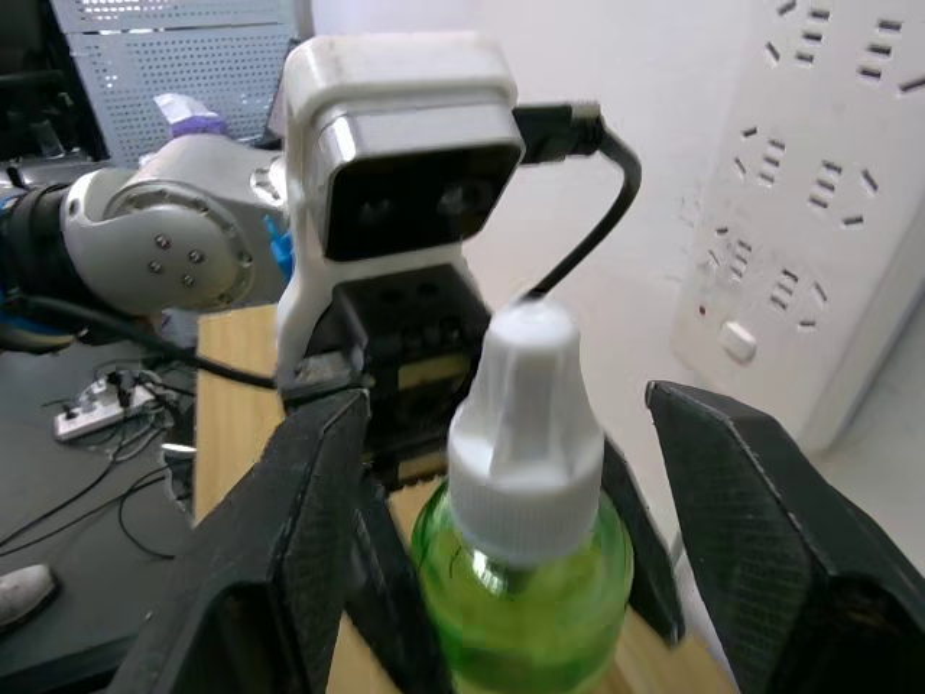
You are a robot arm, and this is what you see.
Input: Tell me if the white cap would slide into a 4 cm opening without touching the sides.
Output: Yes.
